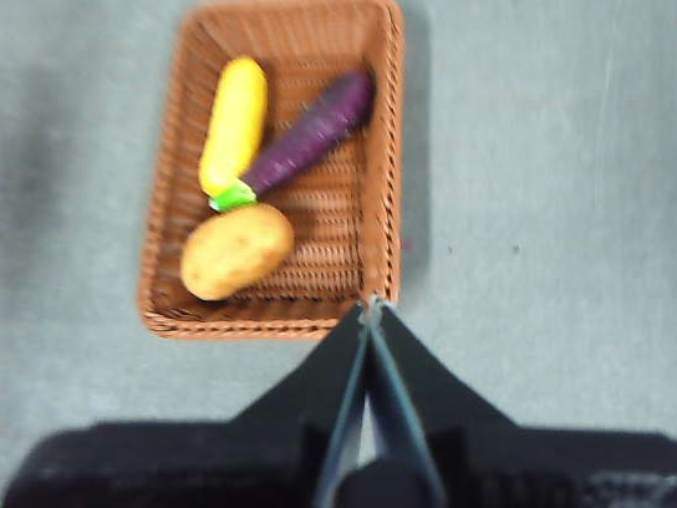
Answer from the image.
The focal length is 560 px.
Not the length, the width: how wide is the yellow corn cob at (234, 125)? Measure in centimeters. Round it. Roughly 5 centimeters.
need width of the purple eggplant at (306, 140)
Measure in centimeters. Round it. Probably around 3 centimeters.
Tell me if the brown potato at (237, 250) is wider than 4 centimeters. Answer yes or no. yes
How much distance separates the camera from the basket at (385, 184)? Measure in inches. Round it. Looks like 17 inches.
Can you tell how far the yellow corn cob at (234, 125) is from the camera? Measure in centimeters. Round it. 47 centimeters.
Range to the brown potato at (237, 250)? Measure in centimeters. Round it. Maybe 41 centimeters.
